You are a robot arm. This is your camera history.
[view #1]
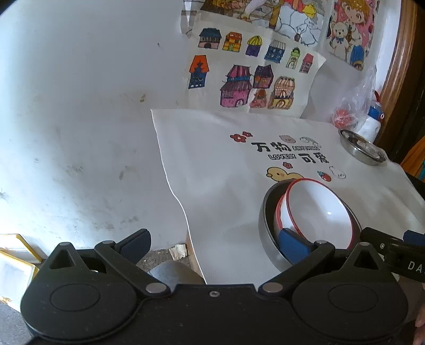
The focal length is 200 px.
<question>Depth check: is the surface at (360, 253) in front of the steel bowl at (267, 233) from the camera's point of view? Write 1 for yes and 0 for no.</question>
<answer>1</answer>
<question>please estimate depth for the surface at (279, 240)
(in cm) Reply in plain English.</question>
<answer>The distance between the camera and the surface at (279, 240) comes out to 14.1 cm.</answer>
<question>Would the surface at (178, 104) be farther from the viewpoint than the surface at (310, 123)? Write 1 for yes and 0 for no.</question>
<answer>0</answer>
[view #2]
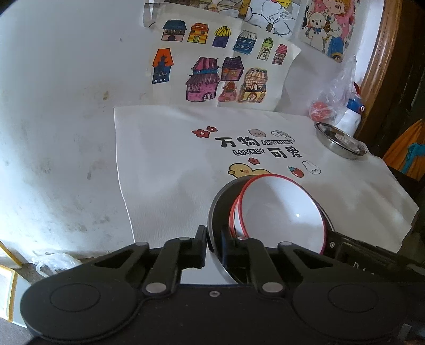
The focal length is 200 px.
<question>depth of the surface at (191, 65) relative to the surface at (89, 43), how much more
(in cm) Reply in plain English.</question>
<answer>Along the optical axis, the surface at (191, 65) is offset behind the surface at (89, 43) by 12.8 cm.</answer>
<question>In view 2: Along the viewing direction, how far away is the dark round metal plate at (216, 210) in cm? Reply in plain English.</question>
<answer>The dark round metal plate at (216, 210) is at a depth of 15.3 cm.</answer>
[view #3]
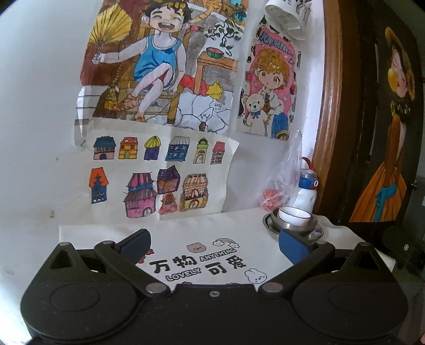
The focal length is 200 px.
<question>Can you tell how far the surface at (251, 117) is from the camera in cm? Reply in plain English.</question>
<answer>The camera depth at the surface at (251, 117) is 55.3 cm.</answer>
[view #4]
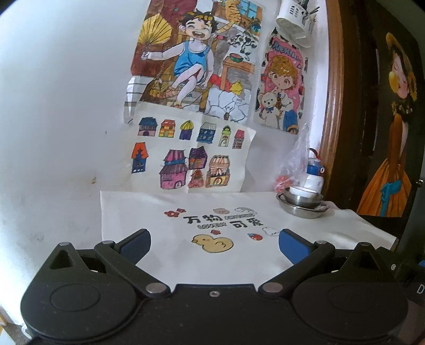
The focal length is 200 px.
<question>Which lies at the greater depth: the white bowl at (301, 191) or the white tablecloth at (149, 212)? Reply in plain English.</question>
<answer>Of the two, the white bowl at (301, 191) and the white tablecloth at (149, 212), the farther is the white bowl.</answer>
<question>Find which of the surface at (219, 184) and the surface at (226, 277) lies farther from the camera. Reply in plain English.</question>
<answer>Of the two, the surface at (219, 184) and the surface at (226, 277), the farther is the surface at (219, 184).</answer>
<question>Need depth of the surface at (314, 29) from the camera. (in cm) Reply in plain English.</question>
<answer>The range from the camera to the surface at (314, 29) is 62.3 cm.</answer>
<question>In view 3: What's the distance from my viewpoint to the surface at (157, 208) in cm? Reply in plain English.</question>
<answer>Measured from the camera, the surface at (157, 208) is 47.9 cm away.</answer>
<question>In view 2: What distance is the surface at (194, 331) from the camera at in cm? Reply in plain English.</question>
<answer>Along the camera's viewing axis, the surface at (194, 331) is 4.1 cm out.</answer>
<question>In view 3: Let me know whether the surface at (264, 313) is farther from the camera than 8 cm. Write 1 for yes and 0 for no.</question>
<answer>0</answer>
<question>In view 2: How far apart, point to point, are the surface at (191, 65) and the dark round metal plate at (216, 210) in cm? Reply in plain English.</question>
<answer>The real-world distance between the surface at (191, 65) and the dark round metal plate at (216, 210) is approximately 36.5 cm.</answer>
